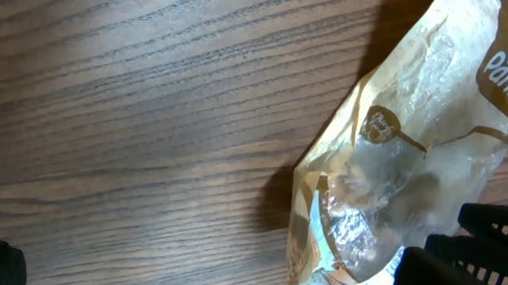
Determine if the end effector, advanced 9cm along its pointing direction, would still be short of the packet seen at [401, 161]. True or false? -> True
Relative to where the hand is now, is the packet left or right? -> right
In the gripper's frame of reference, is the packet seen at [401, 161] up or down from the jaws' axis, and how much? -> Down 4.6cm
